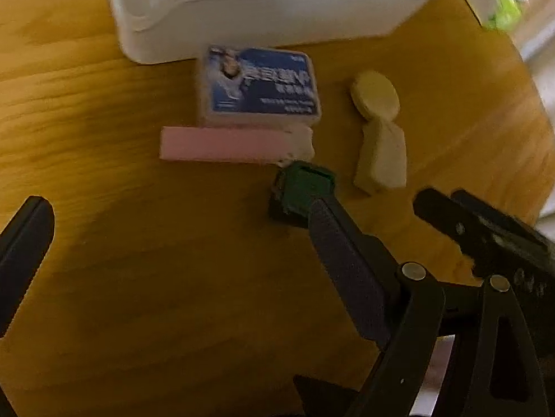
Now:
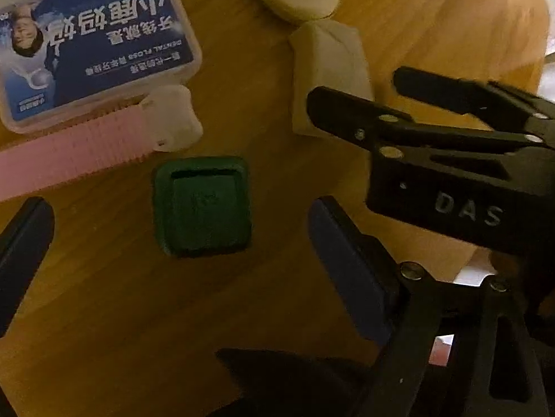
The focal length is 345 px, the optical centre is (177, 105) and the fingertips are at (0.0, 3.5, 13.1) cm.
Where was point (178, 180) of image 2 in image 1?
[301, 170]
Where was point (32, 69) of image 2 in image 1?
[230, 86]
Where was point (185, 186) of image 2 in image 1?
[304, 175]
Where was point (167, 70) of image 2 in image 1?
[303, 116]
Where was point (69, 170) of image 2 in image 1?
[236, 153]
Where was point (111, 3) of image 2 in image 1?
[280, 69]
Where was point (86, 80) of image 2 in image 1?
[260, 104]
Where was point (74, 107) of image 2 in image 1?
[248, 117]
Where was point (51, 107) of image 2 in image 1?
[237, 111]
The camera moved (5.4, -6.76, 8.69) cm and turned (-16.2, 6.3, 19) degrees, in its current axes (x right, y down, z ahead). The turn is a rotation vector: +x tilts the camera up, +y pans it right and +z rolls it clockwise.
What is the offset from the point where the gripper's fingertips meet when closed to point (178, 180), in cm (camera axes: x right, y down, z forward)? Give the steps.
Match in image 1: (301, 170)
Lens distortion: small
Corrected for the turn = (301, 170) rotated by (16.2, -6.3, -19) degrees = (258, 36)
Parallax in y = 36 - 180 = -144 px
Pixels from centre = 36 - 105 = -69 px
Depth = (focal length * move down - pixels from centre * move ahead) / parallax = (345 * (-6.76) - (-69) * 8.69) / (-144) = (-2332.2 - (-599.61)) / (-144) = -1732.59 / (-144) = 12.0 cm
Right of the camera = (x - centre x) * depth / focal length = (178 - 177) * 12.0 / 345 = 0.0 cm
Down from the camera = (y - centre y) * depth / focal length = (180 - 105) * 12.0 / 345 = 2.6 cm
From the fingertips = (right, down, depth) - fingertips = (0.0, 2.6, 12.0) - (0.0, 3.5, 13.1) = (0.0, -0.9, -1.1) cm
Between the fingers? maybe
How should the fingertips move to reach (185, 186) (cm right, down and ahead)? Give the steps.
Match in image 1: (304, 175)
Lens distortion: small
Corrected for the turn = (304, 175) rotated by (16.2, -6.3, -19) degrees = (262, 40)
Parallax in y = 40 - 186 = -146 px
Pixels from centre = 40 - 105 = -65 px
Depth = (focal length * move down - pixels from centre * move ahead) / parallax = (345 * (-6.76) - (-65) * 8.69) / (-146) = (-2332.2 - (-564.85)) / (-146) = -1767.35 / (-146) = 12.1 cm
Right of the camera = (x - centre x) * depth / focal length = (185 - 177) * 12.1 / 345 = 0.3 cm
Down from the camera = (y - centre y) * depth / focal length = (186 - 105) * 12.1 / 345 = 2.8 cm
From the fingertips = (right, down, depth) - fingertips = (0.3, 2.8, 12.1) - (0.0, 3.5, 13.1) = (0.3, -0.7, -1.0) cm
Between the fingers? yes
